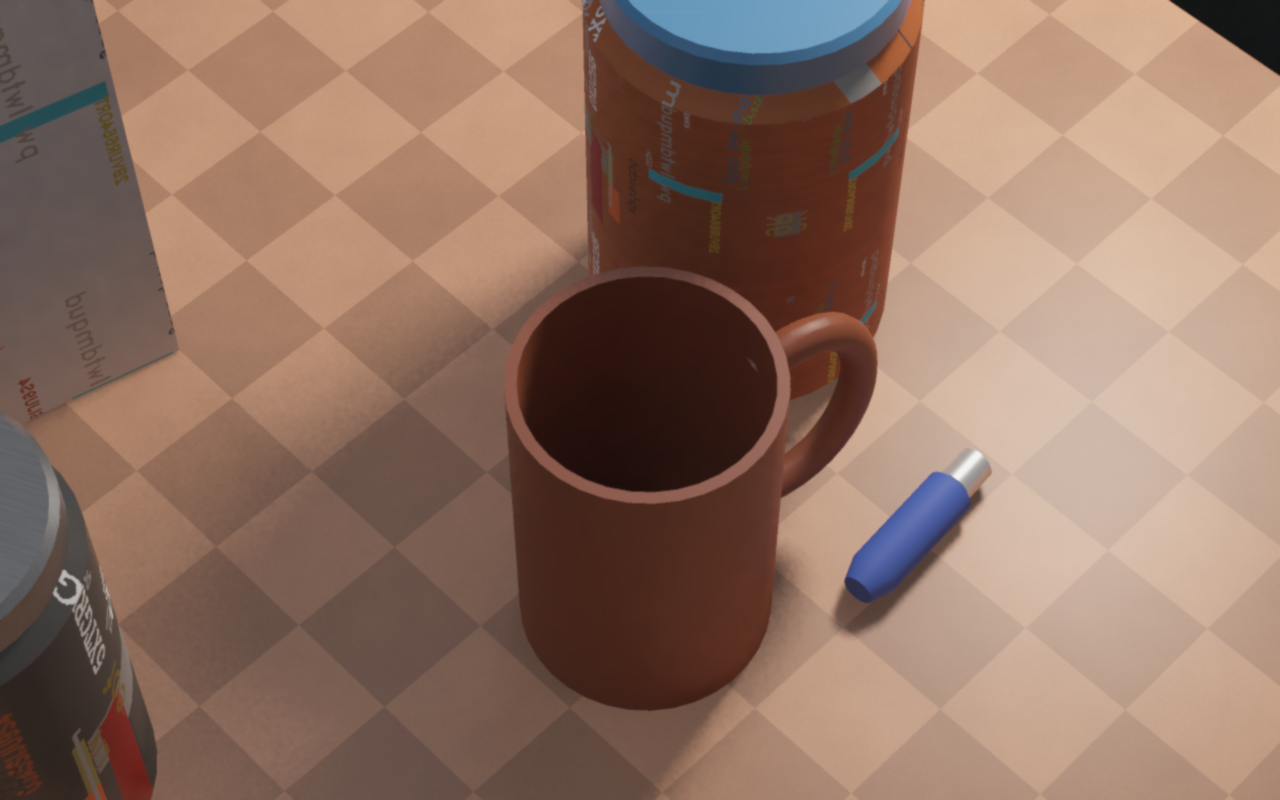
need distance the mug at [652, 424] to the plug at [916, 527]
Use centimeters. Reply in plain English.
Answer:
In the real scene, the mug at [652, 424] and the plug at [916, 527] are separated by 7.8 cm, point to point.
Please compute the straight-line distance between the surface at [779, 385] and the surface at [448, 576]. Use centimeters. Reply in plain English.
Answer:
The distance from the surface at [779, 385] to the surface at [448, 576] is 13.6 cm.
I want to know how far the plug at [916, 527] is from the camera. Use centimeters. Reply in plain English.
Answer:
Along the camera's viewing axis, the plug at [916, 527] is 72.3 cm out.
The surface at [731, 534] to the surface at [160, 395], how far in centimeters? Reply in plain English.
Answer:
The vector from the surface at [731, 534] to the surface at [160, 395] has a length of 20.1 cm.
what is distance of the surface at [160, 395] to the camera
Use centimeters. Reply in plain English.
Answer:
The distance between the lens and the surface at [160, 395] is 76.4 cm.
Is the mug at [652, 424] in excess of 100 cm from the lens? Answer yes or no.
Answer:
no
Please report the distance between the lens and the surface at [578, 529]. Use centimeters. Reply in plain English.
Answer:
The camera's distance to the surface at [578, 529] comes out to 63.9 cm.
